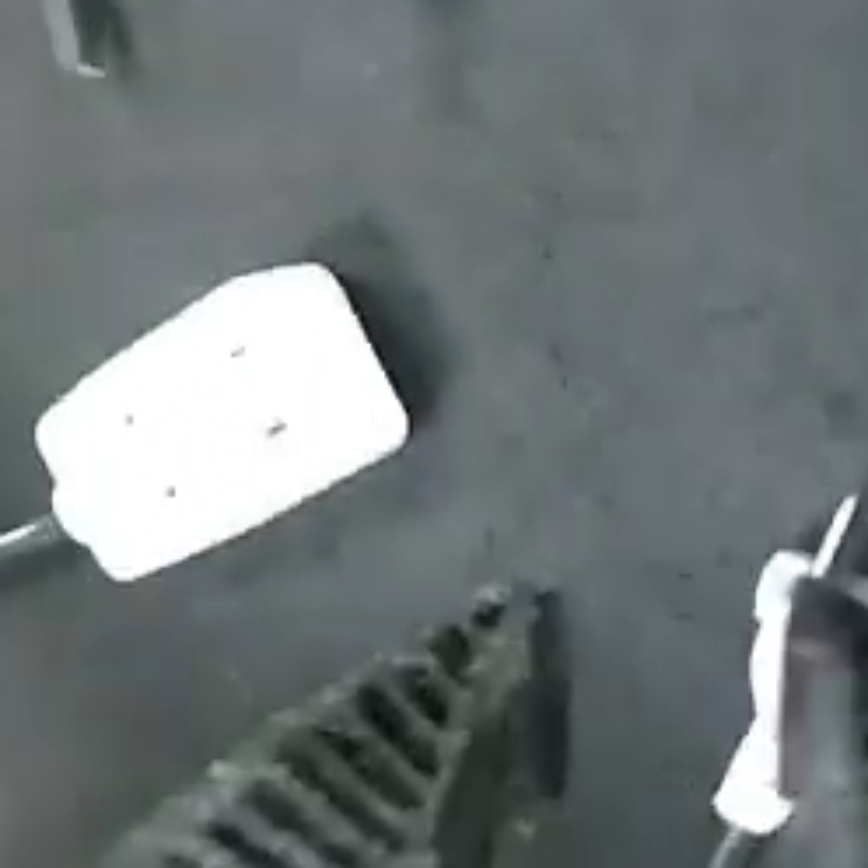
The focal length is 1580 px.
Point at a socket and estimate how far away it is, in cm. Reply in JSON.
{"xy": [222, 418], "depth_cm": 23.3}
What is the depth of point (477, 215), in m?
0.23
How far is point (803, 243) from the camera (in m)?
0.22
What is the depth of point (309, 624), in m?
0.25
